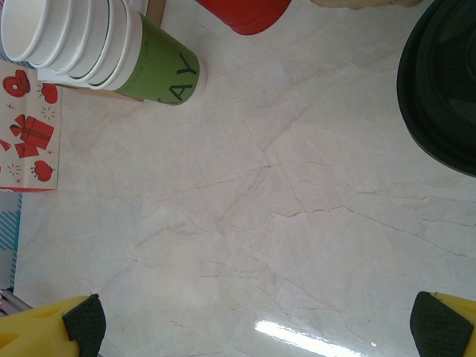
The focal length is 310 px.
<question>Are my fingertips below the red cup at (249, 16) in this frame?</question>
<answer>Yes</answer>
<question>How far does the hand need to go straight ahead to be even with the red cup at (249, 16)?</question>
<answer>273mm</answer>
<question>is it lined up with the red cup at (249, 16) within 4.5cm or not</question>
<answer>No</answer>
